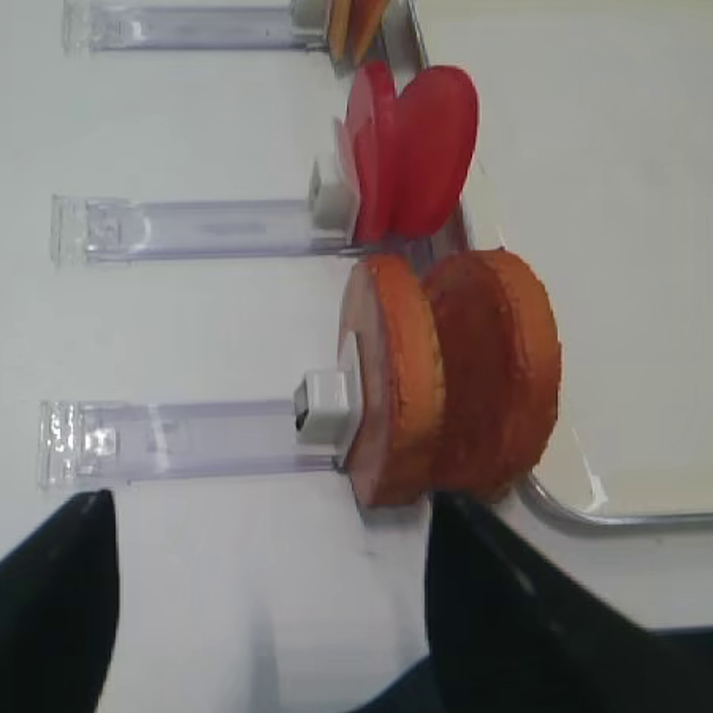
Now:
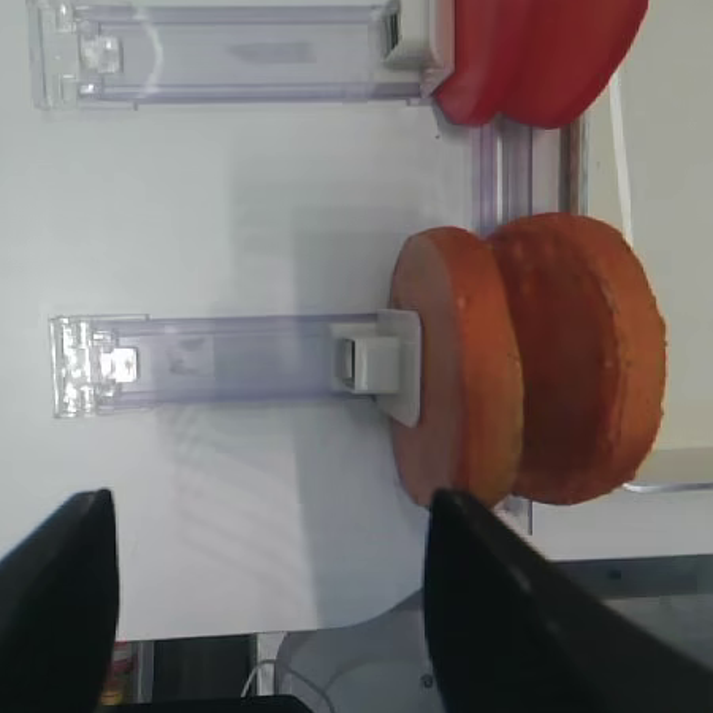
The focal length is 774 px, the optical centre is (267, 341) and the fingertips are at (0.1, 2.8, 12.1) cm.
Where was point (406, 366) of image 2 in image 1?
[350, 388]
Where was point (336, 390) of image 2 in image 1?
[300, 456]
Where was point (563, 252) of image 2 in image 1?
[470, 275]
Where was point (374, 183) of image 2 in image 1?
[319, 306]
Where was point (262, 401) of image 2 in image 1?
[233, 476]
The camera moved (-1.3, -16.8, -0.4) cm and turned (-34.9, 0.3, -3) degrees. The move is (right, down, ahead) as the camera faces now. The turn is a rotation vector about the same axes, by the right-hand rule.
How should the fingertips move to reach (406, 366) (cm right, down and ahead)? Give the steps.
Match in image 1: (350, 388)
Lens distortion: small
Corrected for the turn = (350, 388) rotated by (34.9, -0.3, 3) degrees = (370, -126)
Disparity in y = -126 - 366 = -492 px
Pixels from centre = -126 - 341 = -467 px
Depth = (focal length * move down - pixels from centre * move ahead) / disparity = (774 * (-16.8) - (-467) * (-0.4)) / (-492) = (-13003.2 - 186.8) / (-492) = -13190 / (-492) = 26.8 cm
Right of the camera = (x - centre x) * depth / focal length = (406 - 267) * 26.8 / 774 = 4.8 cm
Down from the camera = (y - centre y) * depth / focal length = (366 - 341) * 26.8 / 774 = 0.9 cm
From the fingertips = (right, down, depth) - fingertips = (4.8, 0.9, 26.8) - (0.1, 2.8, 12.1) = (4.7, -1.9, 14.7) cm
Between the fingers? no
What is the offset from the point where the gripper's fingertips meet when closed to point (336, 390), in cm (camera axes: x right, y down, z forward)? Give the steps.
Match in image 1: (300, 456)
Lens distortion: small
Corrected for the turn = (300, 456) rotated by (34.9, -0.3, 3) degrees = (306, -42)
Disparity in y = -42 - 390 = -432 px
Pixels from centre = -42 - 341 = -383 px
Depth = (focal length * move down - pixels from centre * move ahead) / disparity = (774 * (-16.8) - (-383) * (-0.4)) / (-432) = (-13003.2 - 153.2) / (-432) = -13156.4 / (-432) = 30.5 cm
Right of the camera = (x - centre x) * depth / focal length = (336 - 267) * 30.5 / 774 = 2.7 cm
Down from the camera = (y - centre y) * depth / focal length = (390 - 341) * 30.5 / 774 = 1.9 cm
From the fingertips = (right, down, depth) - fingertips = (2.7, 1.9, 30.5) - (0.1, 2.8, 12.1) = (2.6, -0.9, 18.4) cm
Between the fingers? no
